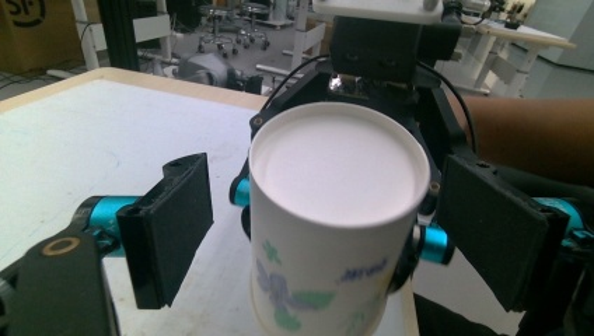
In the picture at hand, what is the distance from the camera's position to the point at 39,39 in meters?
1.965

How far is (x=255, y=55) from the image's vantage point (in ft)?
10.324

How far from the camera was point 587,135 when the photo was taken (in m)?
0.251

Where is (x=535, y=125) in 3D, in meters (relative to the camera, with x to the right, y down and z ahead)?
(0.203, -0.036, 0.256)

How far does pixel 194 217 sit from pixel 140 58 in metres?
2.833

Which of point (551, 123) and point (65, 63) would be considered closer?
point (551, 123)

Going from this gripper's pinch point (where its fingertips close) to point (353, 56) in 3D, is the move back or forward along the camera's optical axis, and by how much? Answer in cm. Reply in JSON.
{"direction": "forward", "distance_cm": 3.9}

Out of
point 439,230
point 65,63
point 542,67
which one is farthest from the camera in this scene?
point 542,67

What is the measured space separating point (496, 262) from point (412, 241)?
0.193 ft

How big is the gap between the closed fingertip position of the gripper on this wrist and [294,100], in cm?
8.1

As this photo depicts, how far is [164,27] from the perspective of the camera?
2346 mm

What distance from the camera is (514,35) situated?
220.5 centimetres

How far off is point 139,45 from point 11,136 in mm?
2656

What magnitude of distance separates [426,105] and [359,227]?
129 millimetres

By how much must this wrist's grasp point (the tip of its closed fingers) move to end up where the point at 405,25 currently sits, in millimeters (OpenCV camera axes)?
(39, -71, 22)

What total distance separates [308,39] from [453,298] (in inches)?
89.76

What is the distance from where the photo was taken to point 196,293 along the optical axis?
222 millimetres

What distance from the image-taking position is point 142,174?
0.325m

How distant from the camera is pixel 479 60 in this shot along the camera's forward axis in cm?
325.8

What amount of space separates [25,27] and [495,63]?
12.265ft

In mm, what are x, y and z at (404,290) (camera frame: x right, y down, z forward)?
(88, 101, 249)

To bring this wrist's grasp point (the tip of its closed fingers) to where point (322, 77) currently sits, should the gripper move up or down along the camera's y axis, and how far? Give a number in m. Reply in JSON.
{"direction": "up", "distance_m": 0.060}

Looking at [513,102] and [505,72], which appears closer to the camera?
[513,102]

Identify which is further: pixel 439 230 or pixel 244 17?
pixel 244 17

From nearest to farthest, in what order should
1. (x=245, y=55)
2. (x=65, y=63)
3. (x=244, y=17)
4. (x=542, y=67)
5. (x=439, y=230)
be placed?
(x=439, y=230)
(x=65, y=63)
(x=245, y=55)
(x=244, y=17)
(x=542, y=67)

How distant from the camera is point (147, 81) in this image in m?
0.568

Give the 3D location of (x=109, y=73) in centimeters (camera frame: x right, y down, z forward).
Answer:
(-37.0, -18.6, 59.6)
